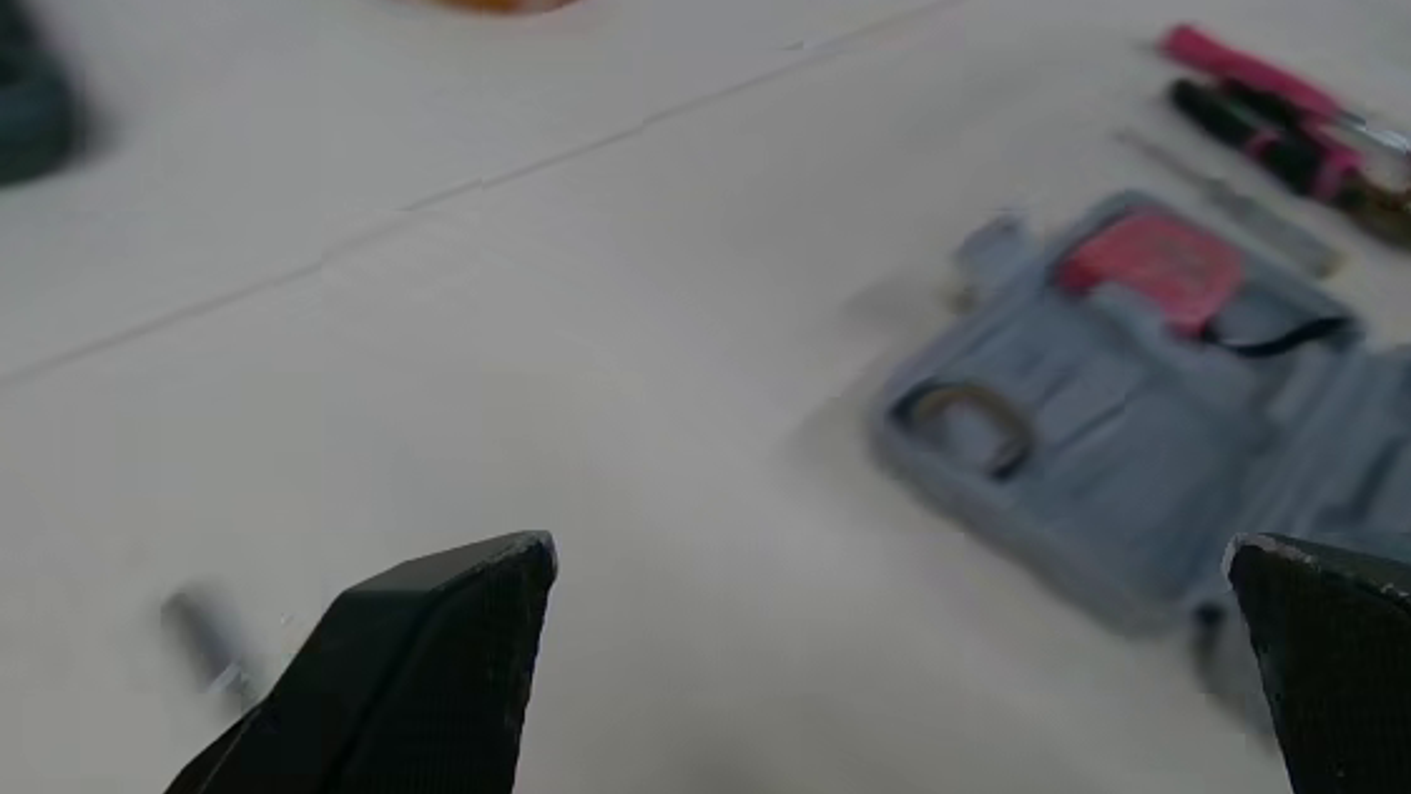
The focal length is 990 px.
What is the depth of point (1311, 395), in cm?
35.8
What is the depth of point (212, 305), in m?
0.330
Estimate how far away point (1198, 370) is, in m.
0.370
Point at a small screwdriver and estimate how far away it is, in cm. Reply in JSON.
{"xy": [1296, 242], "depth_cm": 44.3}
